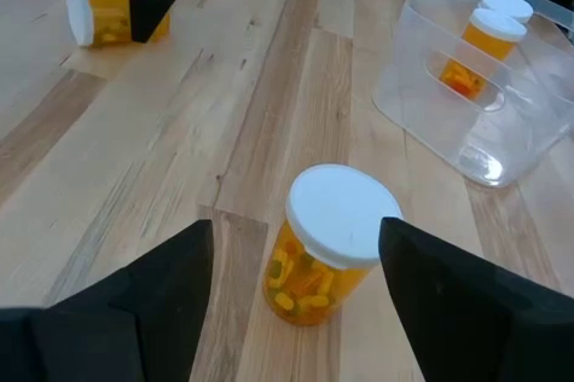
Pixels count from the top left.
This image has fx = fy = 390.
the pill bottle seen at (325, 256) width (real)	1.5 in
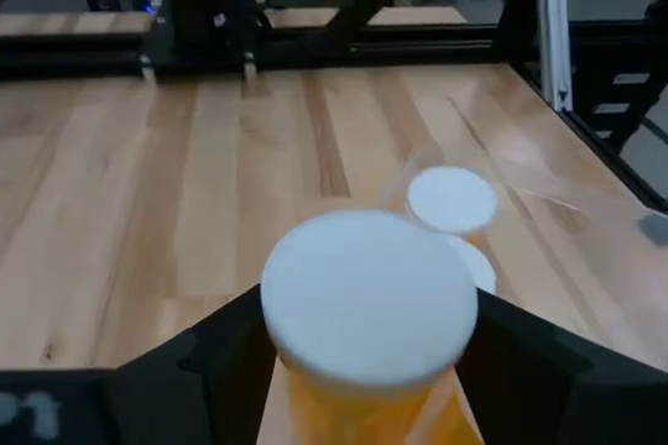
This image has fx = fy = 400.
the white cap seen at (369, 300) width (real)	1.7 in
